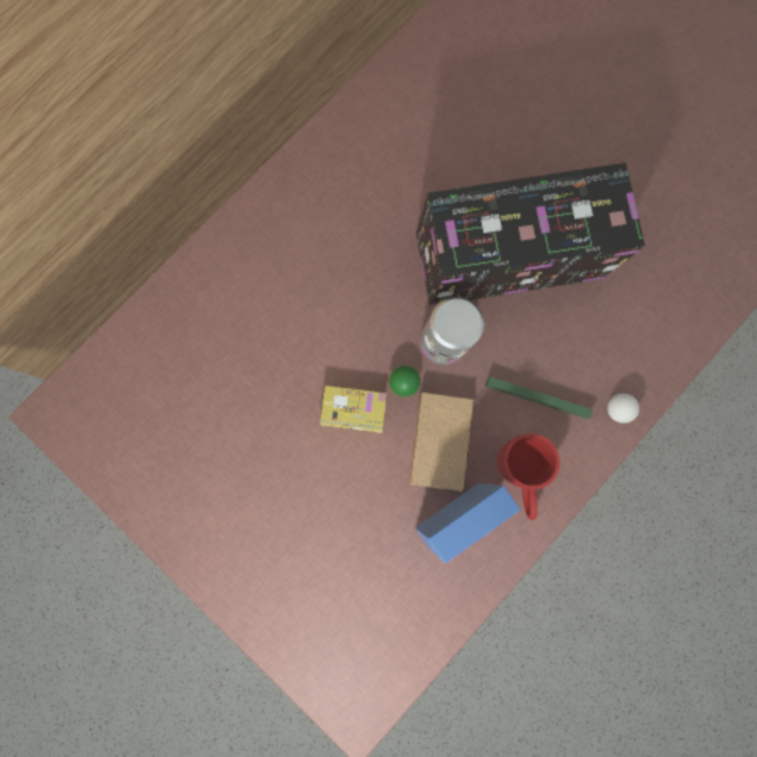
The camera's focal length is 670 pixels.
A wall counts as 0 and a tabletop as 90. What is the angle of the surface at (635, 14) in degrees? 90
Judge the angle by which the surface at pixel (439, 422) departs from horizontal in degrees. 0
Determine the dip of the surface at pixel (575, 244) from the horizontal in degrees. 0
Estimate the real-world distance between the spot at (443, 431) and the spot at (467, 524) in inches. 6
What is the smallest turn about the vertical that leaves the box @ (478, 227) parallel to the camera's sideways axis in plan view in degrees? 10
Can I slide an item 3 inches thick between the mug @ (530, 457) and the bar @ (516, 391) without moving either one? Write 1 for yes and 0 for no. 0
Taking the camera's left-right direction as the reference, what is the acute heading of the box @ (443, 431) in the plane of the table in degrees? 83
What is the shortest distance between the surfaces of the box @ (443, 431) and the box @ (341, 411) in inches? 2
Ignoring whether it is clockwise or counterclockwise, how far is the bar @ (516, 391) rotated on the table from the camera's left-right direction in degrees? 18
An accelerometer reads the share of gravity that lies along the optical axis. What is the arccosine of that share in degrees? 9
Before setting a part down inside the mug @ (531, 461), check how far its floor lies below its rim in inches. 2
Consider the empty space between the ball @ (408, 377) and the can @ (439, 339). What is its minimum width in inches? 1
